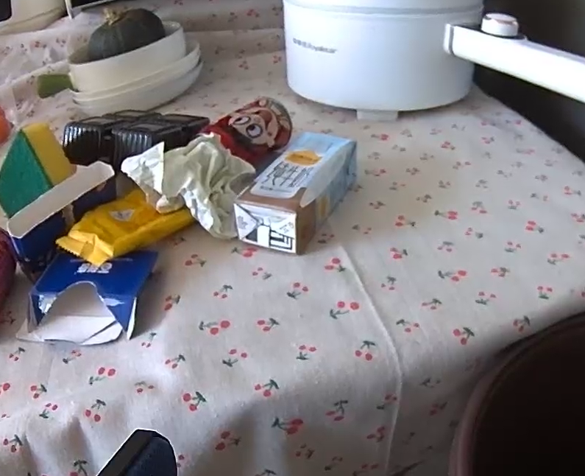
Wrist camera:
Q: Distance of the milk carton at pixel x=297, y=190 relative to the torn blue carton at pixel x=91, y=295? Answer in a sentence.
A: Measured point to point, the torn blue carton at pixel x=91, y=295 and the milk carton at pixel x=297, y=190 are 15.6 cm apart.
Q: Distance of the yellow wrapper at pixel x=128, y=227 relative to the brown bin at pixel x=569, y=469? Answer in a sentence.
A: Measured point to point, the brown bin at pixel x=569, y=469 and the yellow wrapper at pixel x=128, y=227 are 42.1 cm apart.
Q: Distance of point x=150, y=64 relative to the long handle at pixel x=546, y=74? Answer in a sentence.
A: Measured point to point, the long handle at pixel x=546, y=74 and point x=150, y=64 are 42.8 cm apart.
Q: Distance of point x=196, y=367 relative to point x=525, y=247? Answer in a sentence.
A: Measured point to point, point x=525, y=247 and point x=196, y=367 are 23.2 cm apart.
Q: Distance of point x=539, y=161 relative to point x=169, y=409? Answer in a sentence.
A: Measured point to point, point x=169, y=409 and point x=539, y=161 are 38.3 cm apart.
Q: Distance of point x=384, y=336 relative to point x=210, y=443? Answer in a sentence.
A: Measured point to point, point x=210, y=443 and point x=384, y=336 are 11.2 cm apart.
